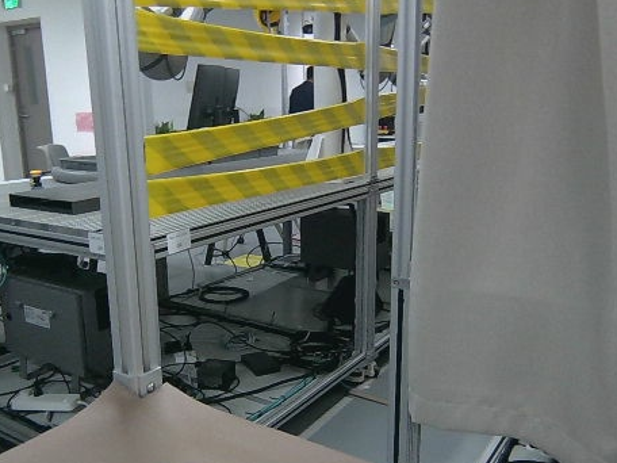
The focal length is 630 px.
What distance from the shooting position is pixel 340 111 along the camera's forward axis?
218.4 centimetres

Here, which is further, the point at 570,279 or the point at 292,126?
the point at 292,126

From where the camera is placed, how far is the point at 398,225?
1.069m

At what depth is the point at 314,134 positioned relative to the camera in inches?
81.79

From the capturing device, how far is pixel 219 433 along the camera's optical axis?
0.529 meters

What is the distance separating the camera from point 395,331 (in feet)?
3.754

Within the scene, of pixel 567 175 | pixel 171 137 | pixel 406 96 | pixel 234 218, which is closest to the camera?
pixel 567 175

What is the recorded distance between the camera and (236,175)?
5.755 feet

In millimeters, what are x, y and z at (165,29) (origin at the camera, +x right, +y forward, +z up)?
(-335, 1479, 474)

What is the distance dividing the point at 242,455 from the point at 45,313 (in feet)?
6.054

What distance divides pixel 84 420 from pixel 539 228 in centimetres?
58.5

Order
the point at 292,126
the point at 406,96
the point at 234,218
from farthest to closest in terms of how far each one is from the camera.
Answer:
the point at 292,126 > the point at 234,218 > the point at 406,96

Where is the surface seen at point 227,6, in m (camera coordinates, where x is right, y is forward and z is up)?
(-0.210, 1.653, 0.586)

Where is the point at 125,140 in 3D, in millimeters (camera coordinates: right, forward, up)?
(-161, 549, 80)

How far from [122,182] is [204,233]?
1.049 metres

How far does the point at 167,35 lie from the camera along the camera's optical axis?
1481 millimetres

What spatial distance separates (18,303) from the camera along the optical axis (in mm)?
2225

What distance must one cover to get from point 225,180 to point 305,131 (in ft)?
1.322

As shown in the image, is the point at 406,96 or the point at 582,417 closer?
the point at 582,417

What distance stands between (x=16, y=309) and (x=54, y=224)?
783 millimetres

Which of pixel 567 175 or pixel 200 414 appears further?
pixel 567 175

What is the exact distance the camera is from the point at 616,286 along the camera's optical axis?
728 mm

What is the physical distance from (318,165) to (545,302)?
1.357 meters
